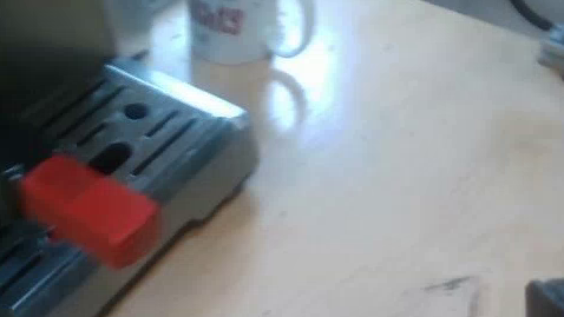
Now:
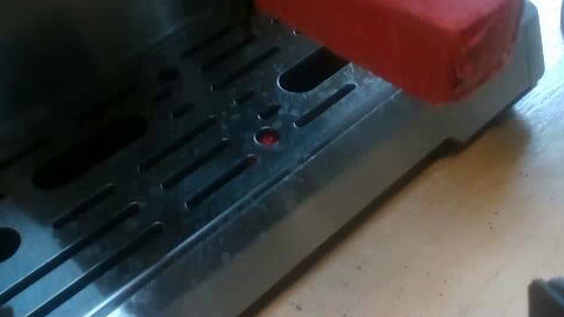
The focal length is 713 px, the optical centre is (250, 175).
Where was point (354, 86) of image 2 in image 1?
hidden
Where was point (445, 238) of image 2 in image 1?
[191, 293]
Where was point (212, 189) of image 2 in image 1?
[11, 281]
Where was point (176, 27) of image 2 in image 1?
out of view
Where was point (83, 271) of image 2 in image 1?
out of view
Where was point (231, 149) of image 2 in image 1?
[24, 248]
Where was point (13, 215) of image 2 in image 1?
out of view
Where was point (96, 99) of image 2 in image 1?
out of view
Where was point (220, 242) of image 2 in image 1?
out of view
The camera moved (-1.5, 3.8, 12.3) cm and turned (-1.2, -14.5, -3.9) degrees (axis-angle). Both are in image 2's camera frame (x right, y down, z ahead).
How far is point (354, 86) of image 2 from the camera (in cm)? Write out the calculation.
Match in image 1: hidden, so can't triangulate
Estimated depth ≈ 31.4 cm
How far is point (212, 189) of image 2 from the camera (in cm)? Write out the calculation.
Match in image 1: (11, 281)
Lens distortion: small
Corrected for the turn = (11, 281) rotated by (1.2, 14.5, 3.9) degrees = (194, 251)
Shift in y = 251 - 189 = 62 px
Pixels from centre = 251 - 175 = 76 px
Depth = (focal length · move down - pixels from centre · move ahead) / shift = (713 · 3.8 - 76 · 12.3) / 62 = (2709.4 - 934.8) / 62 = 1774.6 / 62 = 28.6 cm
